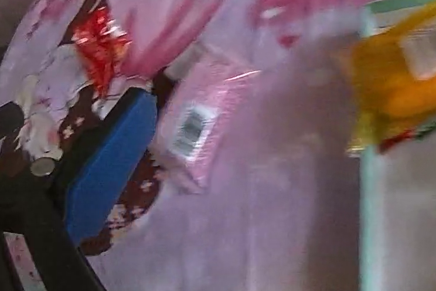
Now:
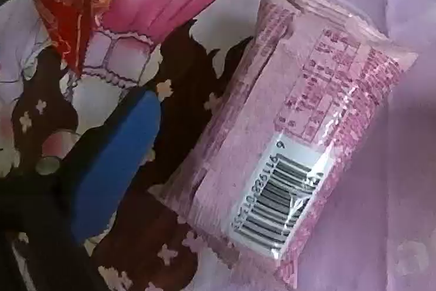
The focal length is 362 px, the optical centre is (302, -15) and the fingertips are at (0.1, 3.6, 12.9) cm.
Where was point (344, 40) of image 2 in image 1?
[223, 63]
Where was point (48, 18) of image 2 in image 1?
[89, 66]
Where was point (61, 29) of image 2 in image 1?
[97, 72]
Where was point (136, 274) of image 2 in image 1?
[128, 202]
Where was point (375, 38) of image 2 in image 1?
[240, 64]
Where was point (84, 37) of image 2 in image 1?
[108, 78]
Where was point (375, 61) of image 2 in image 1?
[237, 72]
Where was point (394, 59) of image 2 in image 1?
[249, 72]
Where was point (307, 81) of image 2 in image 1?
[203, 78]
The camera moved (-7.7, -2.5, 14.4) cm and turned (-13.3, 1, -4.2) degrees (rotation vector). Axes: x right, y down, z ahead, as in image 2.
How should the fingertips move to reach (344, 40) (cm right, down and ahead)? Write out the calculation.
Match in image 1: (223, 63)
Lens distortion: small
Corrected for the turn = (223, 63) rotated by (13.3, -1, 4.2) degrees = (216, -28)
Shift in x = 216 - 344 = -128 px
Pixels from centre = 216 - 302 = -86 px
Depth = (focal length · move right - pixels from centre · move ahead) / shift = (362 · (-7.7) - (-86) · 14.4) / (-128) = (-2787.4 - (-1238.4)) / (-128) = -1549 / (-128) = 12.1 cm
Right of the camera = (x - centre x) · depth / focal length = (344 - 302) · 12.1 / 362 = 1.4 cm
Down from the camera = (y - centre y) · depth / focal length = (40 - (-15)) · 12.1 / 362 = 1.8 cm
Offset = (right, down, depth) - fingertips = (1.4, 1.8, 12.1) - (0.1, 3.6, 12.9) = (1.3, -1.8, -0.8) cm
Would closing now pinch that exact spot? no
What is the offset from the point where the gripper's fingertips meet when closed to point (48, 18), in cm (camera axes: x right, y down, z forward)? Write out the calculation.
Match in image 1: (89, 66)
Lens distortion: too large to triangulate
Depth by eye ≈ 15.2 cm
Right of the camera ≈ -13.1 cm
Down from the camera ≈ 1.7 cm
Offset = (right, down, depth) - fingertips = (-13.1, 1.7, 15.2) - (0.1, 3.6, 12.9) = (-13.2, -1.9, 2.3) cm
Would closing now pinch that exact spot? no
